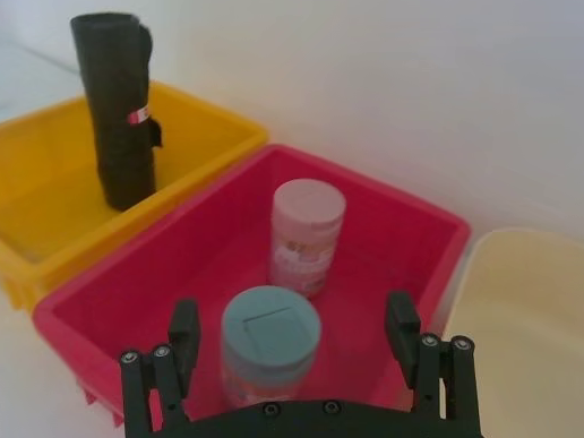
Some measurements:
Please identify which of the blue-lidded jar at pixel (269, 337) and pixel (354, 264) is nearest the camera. The blue-lidded jar at pixel (269, 337)
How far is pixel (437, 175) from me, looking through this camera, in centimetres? About 40.1 cm
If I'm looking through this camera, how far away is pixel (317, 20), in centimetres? About 38.2 cm
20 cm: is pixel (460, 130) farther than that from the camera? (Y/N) Y
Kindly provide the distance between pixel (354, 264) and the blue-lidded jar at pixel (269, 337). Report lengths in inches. About 7.0 in
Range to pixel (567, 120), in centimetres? About 32.6 cm
